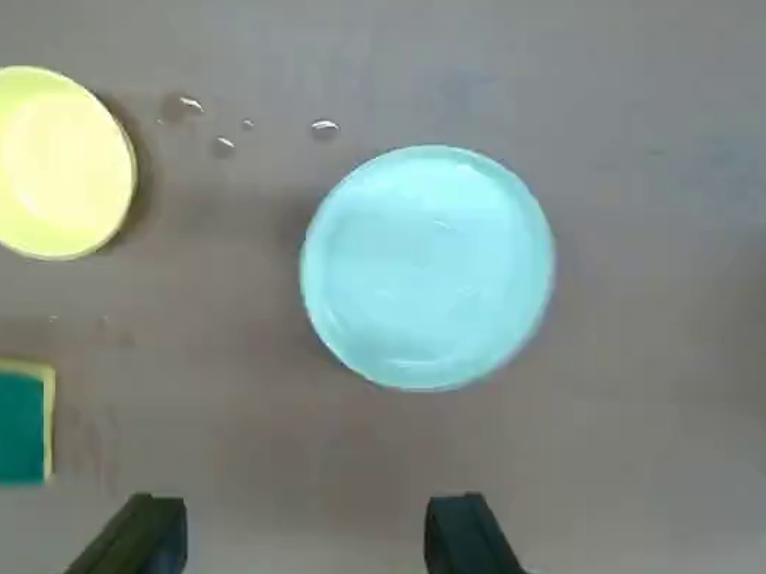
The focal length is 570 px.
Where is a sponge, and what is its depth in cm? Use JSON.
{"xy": [6, 420], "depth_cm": 44.7}
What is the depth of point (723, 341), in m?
0.45
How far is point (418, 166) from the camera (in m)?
0.40
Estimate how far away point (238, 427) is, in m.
0.48
